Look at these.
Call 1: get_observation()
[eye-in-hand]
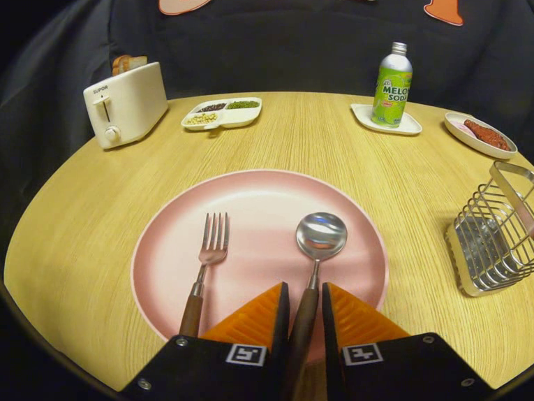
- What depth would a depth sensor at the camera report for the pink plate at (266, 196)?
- roughly 23.9 cm
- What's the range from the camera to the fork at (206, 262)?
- roughly 18.2 cm
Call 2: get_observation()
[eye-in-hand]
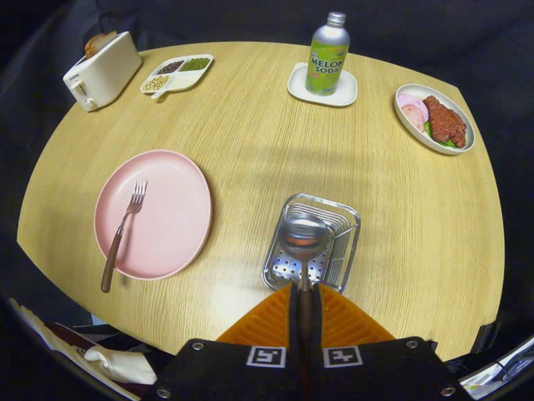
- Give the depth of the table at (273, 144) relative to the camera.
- roughly 35.1 cm
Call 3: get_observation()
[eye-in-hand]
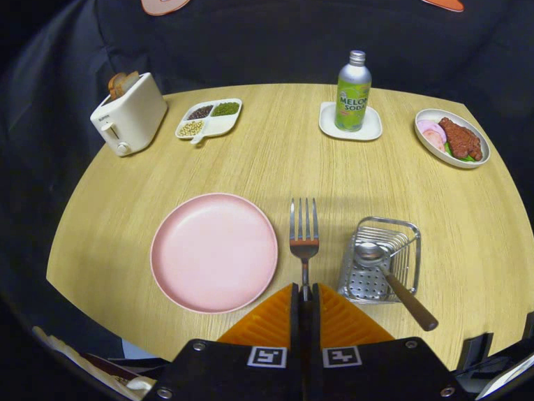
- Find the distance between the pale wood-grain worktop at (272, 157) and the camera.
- roughly 43.1 cm
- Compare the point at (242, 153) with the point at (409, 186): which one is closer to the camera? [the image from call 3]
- the point at (409, 186)
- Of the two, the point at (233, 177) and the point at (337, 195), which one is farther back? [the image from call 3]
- the point at (233, 177)
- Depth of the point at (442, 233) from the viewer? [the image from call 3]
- roughly 28.6 cm
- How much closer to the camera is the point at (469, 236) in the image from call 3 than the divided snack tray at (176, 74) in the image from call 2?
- 14.4 cm
